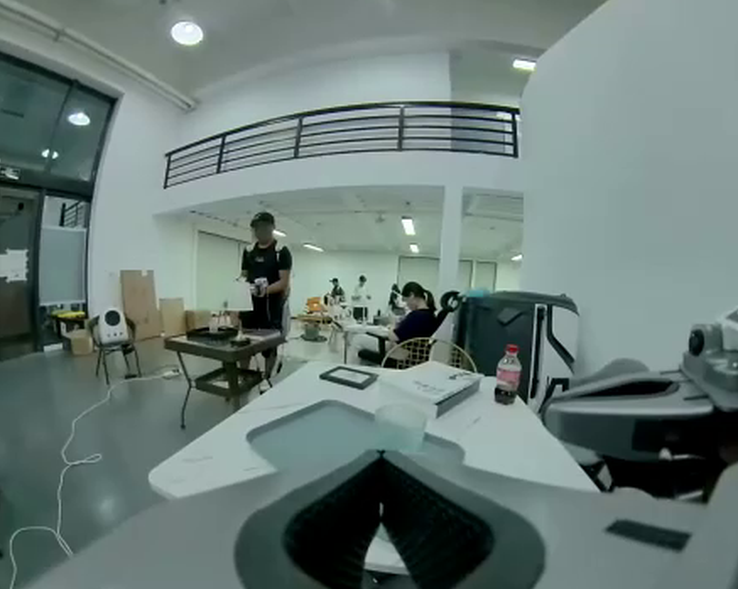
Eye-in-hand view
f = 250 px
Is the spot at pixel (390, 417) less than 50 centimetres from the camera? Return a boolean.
true
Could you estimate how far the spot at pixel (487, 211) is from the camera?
approximately 374.9 centimetres
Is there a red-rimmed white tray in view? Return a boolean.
false
